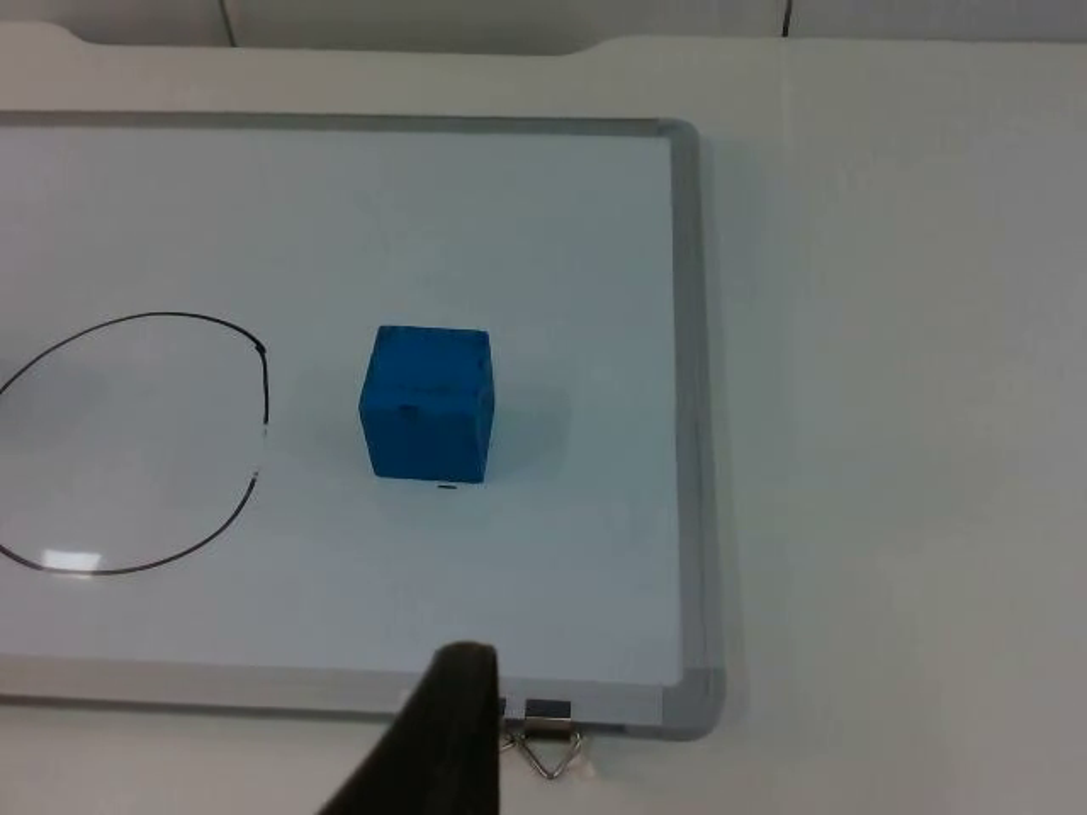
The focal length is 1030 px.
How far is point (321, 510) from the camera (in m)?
0.46
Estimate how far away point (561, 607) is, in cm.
42.1
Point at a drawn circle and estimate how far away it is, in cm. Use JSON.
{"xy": [133, 425], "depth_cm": 49.2}
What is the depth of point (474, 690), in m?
0.10
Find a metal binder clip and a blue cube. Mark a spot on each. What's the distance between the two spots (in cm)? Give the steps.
Metal binder clip: at (549, 722), depth ≈ 38.9 cm
Blue cube: at (428, 389), depth ≈ 42.9 cm
Offset in the image plane ≈ 13.6 cm
Depth offset = 42.9 - 38.9 = 4.0 cm
Distance = √(offset in the image plane² + depth offset²) = √(13.6² + 4.0²) = 14.2 cm
